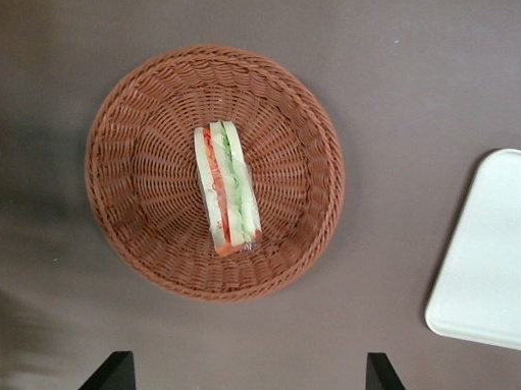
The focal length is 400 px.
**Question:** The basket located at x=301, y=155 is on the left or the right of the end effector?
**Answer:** I'd say right.

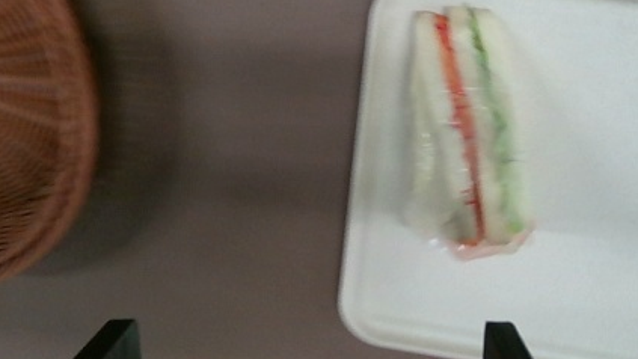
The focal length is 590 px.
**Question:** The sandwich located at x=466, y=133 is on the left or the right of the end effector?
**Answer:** I'd say right.

